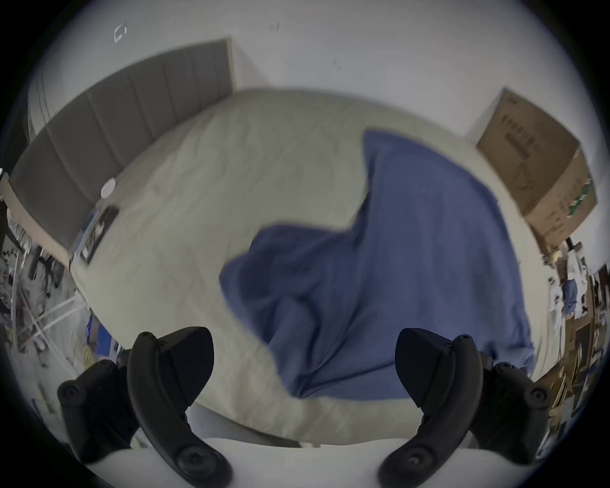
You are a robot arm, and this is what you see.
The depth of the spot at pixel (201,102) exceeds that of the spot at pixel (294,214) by 309 millimetres.
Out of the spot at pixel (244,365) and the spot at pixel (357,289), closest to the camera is the spot at pixel (244,365).
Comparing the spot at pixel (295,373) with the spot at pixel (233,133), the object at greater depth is the spot at pixel (233,133).
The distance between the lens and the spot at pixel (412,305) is 212 millimetres.
